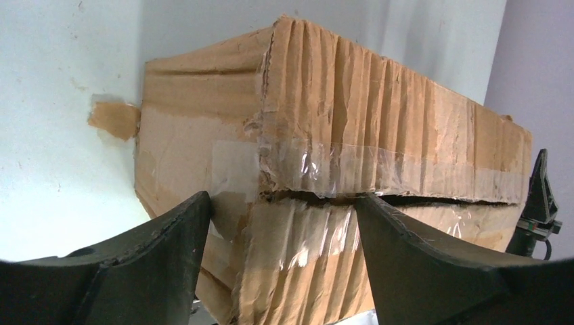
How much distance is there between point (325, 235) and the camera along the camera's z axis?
0.433 ft

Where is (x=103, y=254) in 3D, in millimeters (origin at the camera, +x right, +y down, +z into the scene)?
(-46, 23, 71)

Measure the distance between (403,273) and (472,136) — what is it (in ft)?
0.49

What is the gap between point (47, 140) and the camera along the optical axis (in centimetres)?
23.1

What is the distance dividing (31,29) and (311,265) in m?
0.26

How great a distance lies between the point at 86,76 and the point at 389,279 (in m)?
0.27

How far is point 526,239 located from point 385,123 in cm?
31.6

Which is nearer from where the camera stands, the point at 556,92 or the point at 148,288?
the point at 148,288

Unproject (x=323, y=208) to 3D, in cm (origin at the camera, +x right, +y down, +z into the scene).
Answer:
(1.5, 2.0, 12.7)

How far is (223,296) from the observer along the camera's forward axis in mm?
123

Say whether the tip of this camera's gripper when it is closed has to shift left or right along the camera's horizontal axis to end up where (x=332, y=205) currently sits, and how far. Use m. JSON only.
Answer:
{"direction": "right", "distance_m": 0.022}

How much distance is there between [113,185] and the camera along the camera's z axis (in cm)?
26.4

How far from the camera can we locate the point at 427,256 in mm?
75

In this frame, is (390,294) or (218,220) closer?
(390,294)

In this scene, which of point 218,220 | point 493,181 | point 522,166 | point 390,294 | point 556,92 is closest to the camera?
point 390,294

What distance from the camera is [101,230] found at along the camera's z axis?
267 millimetres

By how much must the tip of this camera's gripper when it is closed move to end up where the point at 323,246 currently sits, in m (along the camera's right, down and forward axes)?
(0.018, 0.020, -0.017)

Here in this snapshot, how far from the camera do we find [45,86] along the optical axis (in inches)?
8.79

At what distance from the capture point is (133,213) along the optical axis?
0.28 meters

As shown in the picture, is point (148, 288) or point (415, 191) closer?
point (148, 288)

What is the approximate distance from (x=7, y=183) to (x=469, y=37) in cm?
71.8

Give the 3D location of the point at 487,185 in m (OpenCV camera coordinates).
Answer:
(0.147, 0.017, 0.215)

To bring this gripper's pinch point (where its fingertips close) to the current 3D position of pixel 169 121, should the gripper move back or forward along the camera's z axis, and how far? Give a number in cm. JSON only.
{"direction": "forward", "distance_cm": 4.7}

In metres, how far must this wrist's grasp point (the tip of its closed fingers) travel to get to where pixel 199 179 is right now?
0.05

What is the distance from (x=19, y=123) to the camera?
0.22 metres

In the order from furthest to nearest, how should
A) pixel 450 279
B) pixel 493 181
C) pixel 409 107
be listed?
pixel 493 181 > pixel 409 107 > pixel 450 279
